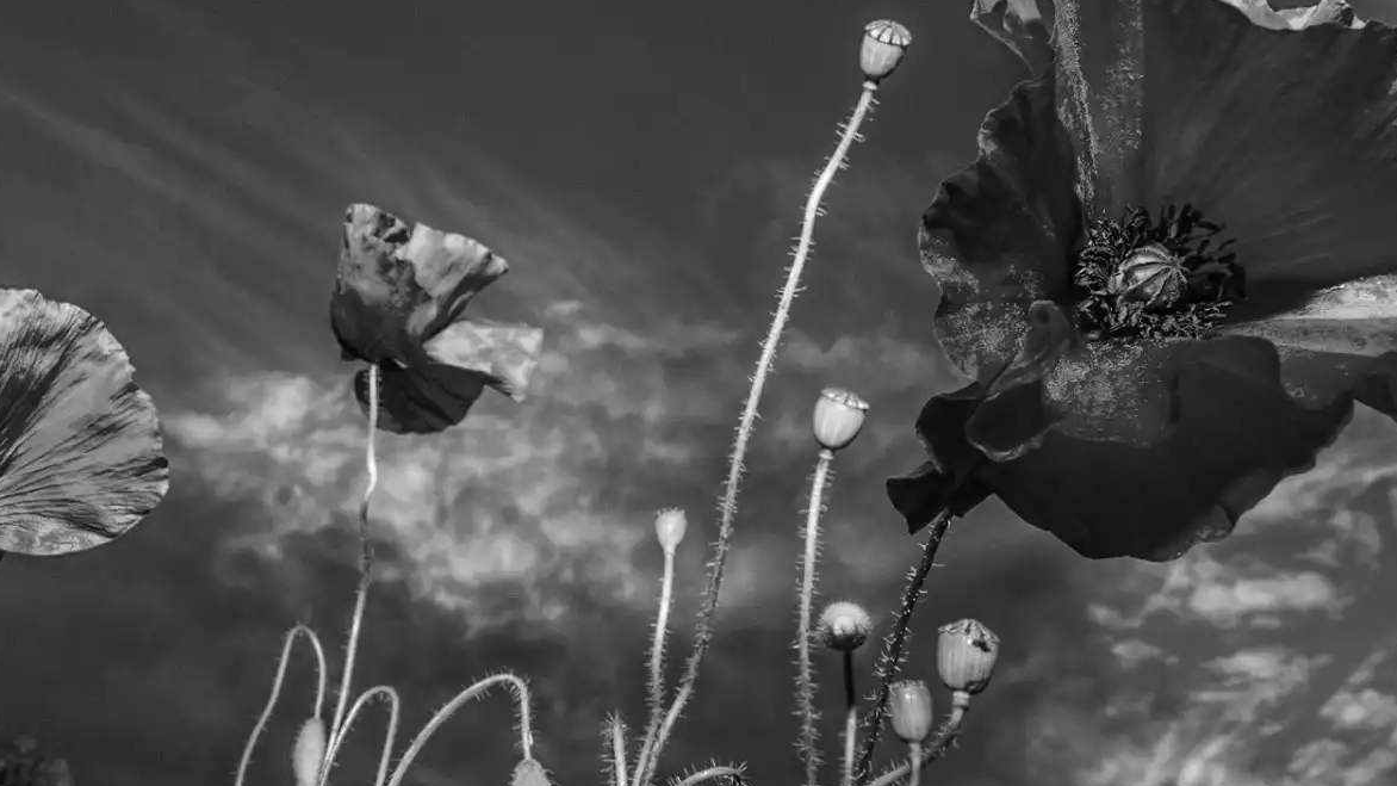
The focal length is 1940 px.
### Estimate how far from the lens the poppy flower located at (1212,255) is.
23.2 cm

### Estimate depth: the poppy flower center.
22.4 cm

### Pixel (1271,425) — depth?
21.1 cm

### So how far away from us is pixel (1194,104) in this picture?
22.6 cm

